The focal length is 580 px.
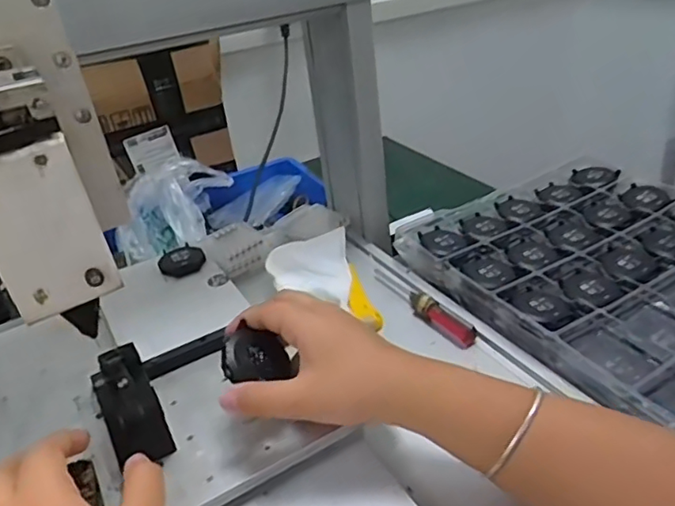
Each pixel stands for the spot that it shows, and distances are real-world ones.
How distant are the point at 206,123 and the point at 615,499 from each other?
818 millimetres

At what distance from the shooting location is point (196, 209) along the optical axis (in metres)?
0.894

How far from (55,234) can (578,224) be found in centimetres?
48.5

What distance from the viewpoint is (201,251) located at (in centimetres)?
62.3

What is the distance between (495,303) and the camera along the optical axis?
50.1 cm

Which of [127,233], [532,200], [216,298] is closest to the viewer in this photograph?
[216,298]

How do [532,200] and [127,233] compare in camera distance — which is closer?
[532,200]

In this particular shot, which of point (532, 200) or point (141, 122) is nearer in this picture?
point (532, 200)

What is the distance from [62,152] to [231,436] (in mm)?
206

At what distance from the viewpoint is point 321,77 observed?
0.618 m

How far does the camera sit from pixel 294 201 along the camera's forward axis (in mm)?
1016

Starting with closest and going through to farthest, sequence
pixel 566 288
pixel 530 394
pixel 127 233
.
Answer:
1. pixel 530 394
2. pixel 566 288
3. pixel 127 233

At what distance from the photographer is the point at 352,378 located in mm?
349

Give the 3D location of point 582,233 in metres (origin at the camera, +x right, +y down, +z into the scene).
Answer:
(0.244, -0.019, 0.566)

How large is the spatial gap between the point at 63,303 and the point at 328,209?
41.6 cm

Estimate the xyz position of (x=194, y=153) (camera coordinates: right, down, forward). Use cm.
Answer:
(-23.9, -16.6, 97.7)

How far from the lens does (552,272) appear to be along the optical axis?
1.768ft

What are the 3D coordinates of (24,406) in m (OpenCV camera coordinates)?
(-0.264, 0.130, 0.499)

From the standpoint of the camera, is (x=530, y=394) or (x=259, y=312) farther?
(x=259, y=312)

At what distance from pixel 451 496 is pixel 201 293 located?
314 mm

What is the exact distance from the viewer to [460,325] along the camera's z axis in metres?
0.503

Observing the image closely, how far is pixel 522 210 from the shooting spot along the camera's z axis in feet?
2.060

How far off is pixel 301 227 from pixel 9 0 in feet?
1.291
